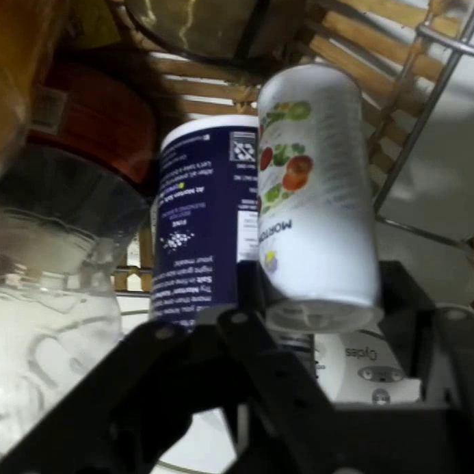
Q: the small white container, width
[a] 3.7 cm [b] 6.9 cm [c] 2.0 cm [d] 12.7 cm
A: a
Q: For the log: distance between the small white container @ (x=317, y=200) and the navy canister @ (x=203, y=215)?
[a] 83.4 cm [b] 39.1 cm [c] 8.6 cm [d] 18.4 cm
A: c
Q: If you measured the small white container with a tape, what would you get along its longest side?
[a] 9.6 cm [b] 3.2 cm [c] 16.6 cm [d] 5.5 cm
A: a
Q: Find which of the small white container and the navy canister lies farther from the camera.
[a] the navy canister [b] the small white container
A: a
